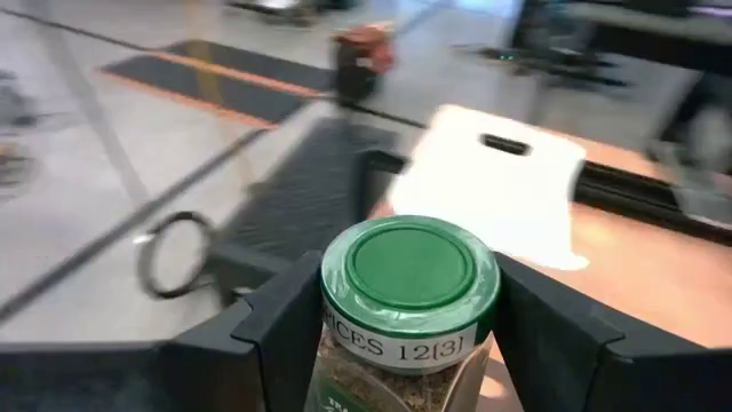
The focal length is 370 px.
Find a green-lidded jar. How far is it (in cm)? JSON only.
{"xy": [410, 280], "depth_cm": 8.4}
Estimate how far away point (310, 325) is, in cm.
8.6
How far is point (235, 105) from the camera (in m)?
2.285
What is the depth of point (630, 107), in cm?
273.3
